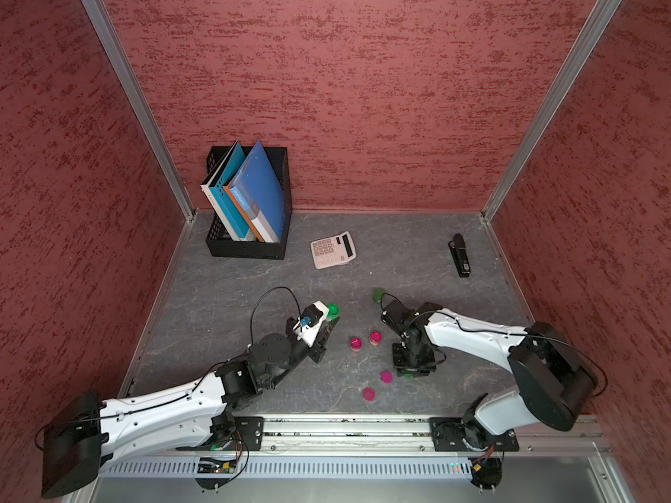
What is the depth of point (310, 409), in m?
0.790
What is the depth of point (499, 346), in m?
0.491
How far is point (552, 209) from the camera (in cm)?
92.8
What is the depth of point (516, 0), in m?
0.734
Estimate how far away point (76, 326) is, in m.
0.708
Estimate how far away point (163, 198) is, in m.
1.094
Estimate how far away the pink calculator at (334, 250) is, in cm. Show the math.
Endpoints: (312, 256), (355, 245)
Physical span ≈ 15.2 cm
Span in the image = √((355 - 312)² + (256 - 245)²) = 44 px
Focal length ≈ 310 px
Depth = focal length × physical span / span in the image = 310 × 15.2 / 44 = 107.1 cm
